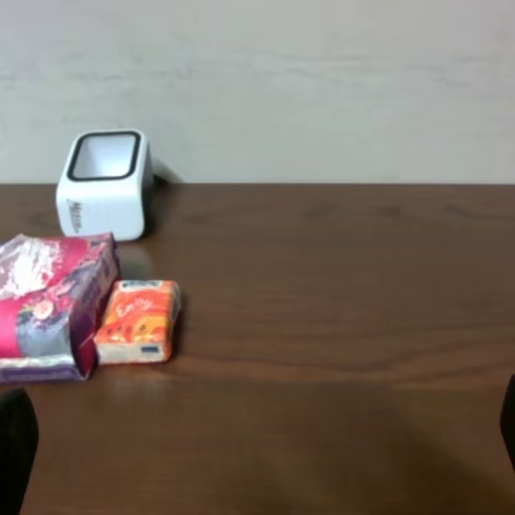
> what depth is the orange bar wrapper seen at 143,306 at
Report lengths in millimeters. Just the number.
344
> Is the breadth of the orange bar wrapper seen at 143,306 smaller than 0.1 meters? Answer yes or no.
yes
